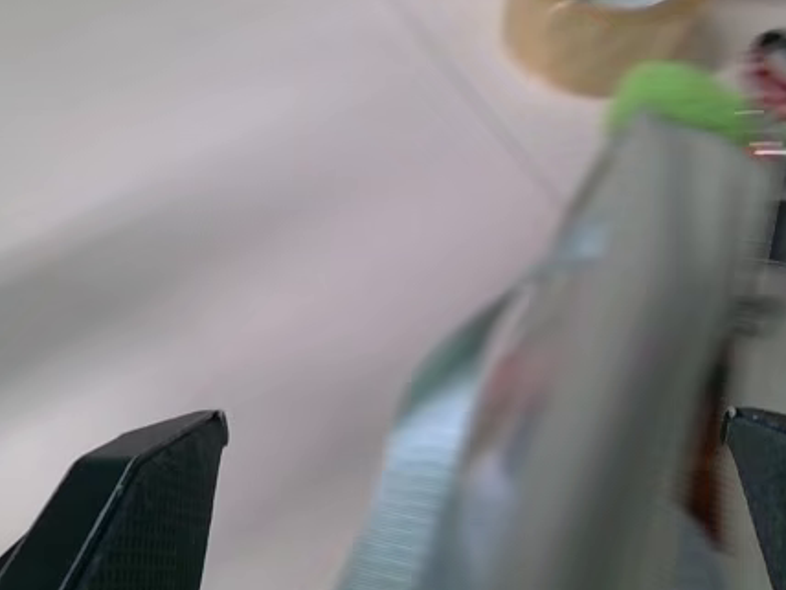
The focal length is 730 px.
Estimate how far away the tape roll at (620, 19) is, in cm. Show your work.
Physical size ≈ 9.8 cm
Edges: (505, 19), (696, 19)
Size in pixels = 696 - 505 = 191 px
Depth = focal length * physical size / size in pixels = 730 * 9.8 / 191 = 37.5 cm
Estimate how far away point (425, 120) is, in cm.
36.5
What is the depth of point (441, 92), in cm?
37.5
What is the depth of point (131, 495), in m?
0.071
